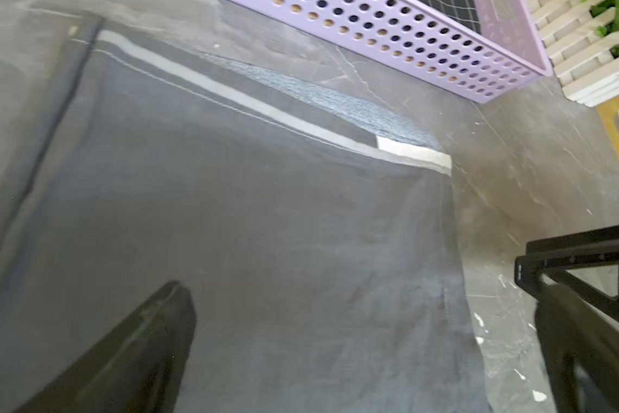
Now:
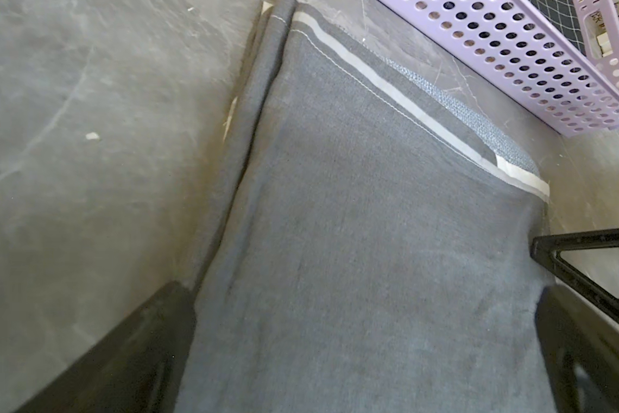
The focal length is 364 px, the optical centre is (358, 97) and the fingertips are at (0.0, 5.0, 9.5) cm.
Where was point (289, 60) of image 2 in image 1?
[84, 82]
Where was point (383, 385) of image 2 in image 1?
[212, 400]
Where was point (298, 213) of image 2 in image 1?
[100, 239]
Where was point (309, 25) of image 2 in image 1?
[114, 42]
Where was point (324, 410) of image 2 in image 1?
out of view
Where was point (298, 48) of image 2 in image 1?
[97, 68]
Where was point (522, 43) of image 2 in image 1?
[393, 20]
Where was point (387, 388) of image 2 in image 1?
[219, 402]
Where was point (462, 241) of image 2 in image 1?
[334, 231]
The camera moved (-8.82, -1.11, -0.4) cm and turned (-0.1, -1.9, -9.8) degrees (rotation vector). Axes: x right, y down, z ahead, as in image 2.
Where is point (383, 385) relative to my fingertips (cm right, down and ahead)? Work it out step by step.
Same point in image 1: (212, 400)
Lens distortion: small
Without the rotation = (212, 400) rotated by (0.1, 1.9, 9.8) degrees = (178, 367)
Shift in x = 178 - 383 = -205 px
Pixels from centre = 178 - 358 = -180 px
Depth = (focal length * move right - pixels from centre * move ahead) / shift = (364 * (-8.82) - (-180) * (-0.4)) / (-205) = (-3210.48 - 72) / (-205) = -3282.48 / (-205) = 16.0 cm
Right of the camera ~ 1.1 cm
Down from the camera ~ 11.9 cm
Offset = (right, down, depth) - fingertips = (1.1, 11.9, 16.0) - (0.0, 5.0, 9.5) = (1.1, 6.9, 6.5) cm
Between the fingers? no
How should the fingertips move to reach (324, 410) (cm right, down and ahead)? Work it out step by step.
Same point in image 1: out of view, so can't triangulate
Depth by eye ~ 15.0 cm
Right of the camera ~ -1.4 cm
Down from the camera ~ 12.1 cm
Offset = (right, down, depth) - fingertips = (-1.4, 12.1, 15.0) - (0.0, 5.0, 9.5) = (-1.4, 7.1, 5.5) cm
Between the fingers? no
